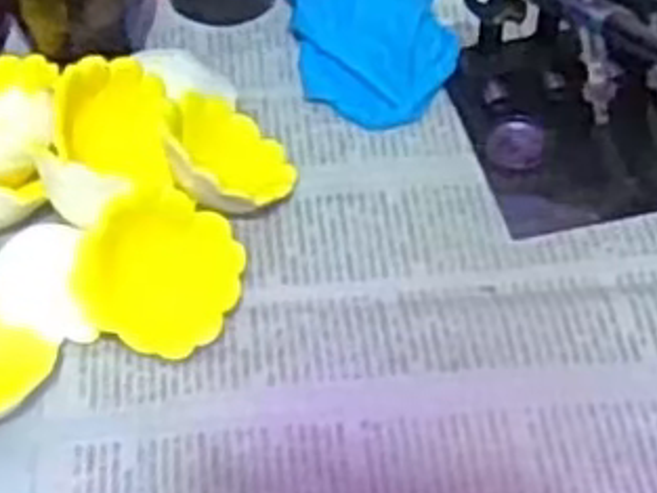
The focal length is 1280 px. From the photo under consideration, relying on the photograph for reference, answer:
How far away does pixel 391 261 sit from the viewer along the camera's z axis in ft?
1.60

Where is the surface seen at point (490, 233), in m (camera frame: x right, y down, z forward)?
(0.061, -0.005, 0.495)

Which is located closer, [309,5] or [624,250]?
[624,250]

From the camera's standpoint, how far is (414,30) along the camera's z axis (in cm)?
54.4

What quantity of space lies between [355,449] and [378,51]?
0.19 metres

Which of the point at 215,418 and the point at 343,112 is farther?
the point at 343,112

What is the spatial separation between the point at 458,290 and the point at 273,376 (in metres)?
0.08

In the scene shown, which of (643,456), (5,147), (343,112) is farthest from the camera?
(343,112)

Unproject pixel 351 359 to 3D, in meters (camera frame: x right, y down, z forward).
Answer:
(0.008, 0.039, 0.449)

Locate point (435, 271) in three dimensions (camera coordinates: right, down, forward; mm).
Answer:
(40, 9, 484)

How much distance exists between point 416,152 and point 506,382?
0.12 meters

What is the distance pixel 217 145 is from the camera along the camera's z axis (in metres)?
0.50

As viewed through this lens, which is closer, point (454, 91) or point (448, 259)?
point (448, 259)

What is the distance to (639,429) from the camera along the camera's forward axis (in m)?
0.43

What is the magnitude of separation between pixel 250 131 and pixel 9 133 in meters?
0.10

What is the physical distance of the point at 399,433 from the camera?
0.43 metres

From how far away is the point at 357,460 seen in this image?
1.387 ft

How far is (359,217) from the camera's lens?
0.50 meters

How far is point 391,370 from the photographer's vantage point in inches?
17.54

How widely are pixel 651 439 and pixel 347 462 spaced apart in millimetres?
99

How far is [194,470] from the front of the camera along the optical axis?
1.376 ft

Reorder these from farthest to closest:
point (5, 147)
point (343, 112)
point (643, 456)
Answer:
point (343, 112)
point (5, 147)
point (643, 456)

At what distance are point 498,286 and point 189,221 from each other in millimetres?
115
